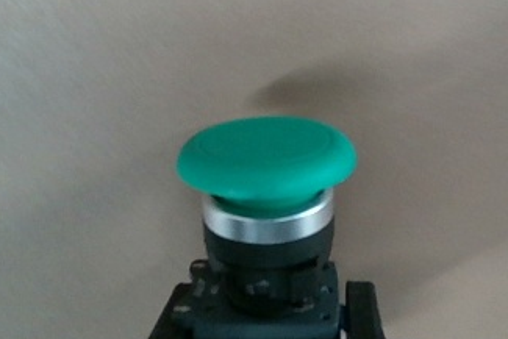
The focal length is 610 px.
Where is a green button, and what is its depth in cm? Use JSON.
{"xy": [264, 166], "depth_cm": 12.2}
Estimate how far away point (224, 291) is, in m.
0.128
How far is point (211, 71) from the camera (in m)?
0.158
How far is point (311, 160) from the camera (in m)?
0.123
